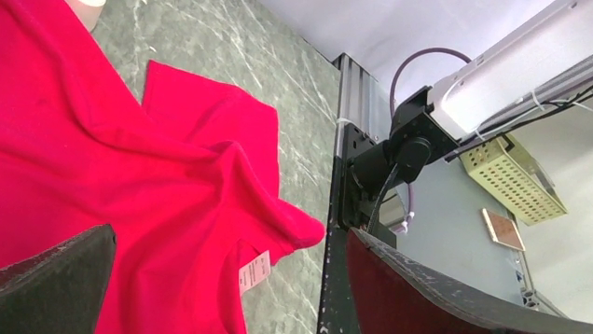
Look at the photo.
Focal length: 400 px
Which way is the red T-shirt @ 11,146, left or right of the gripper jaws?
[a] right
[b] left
[b] left
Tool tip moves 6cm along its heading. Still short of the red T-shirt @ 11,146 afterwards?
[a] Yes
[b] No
[a] Yes
